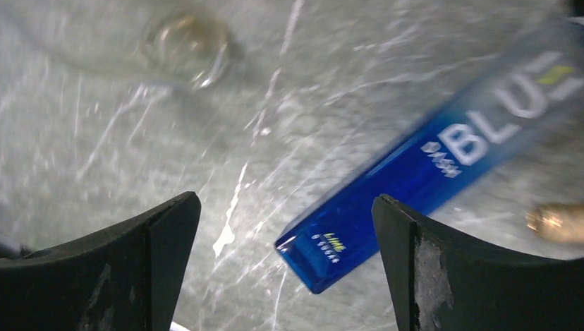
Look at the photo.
Which one is deeper in the image, the surface at (53,170) or the surface at (375,289)?
The surface at (53,170) is the farther one.
Is the surface at (80,262) or the surface at (202,286) the nearer one?
The surface at (80,262), it seems.
How far into the scene is the surface at (556,231), counting from the camera, in centimeters? Roughly is fine.
It's 21cm away.
Determine the distance from the surface at (202,286) to the surface at (460,83). Give it in centimeters. Roughly is fine.
Close to 34cm.
